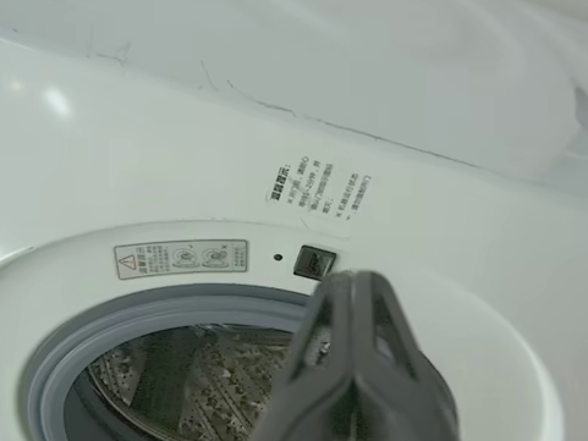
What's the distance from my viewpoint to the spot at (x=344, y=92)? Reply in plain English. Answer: 0.324 m or so.
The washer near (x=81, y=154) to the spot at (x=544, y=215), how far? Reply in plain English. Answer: I'd say 0.239 m.
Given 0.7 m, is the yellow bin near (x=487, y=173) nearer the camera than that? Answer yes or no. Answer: This image doesn't seem to have a yellow bin in it.
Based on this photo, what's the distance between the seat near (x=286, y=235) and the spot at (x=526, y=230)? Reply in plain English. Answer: I don't see any seat in this image.
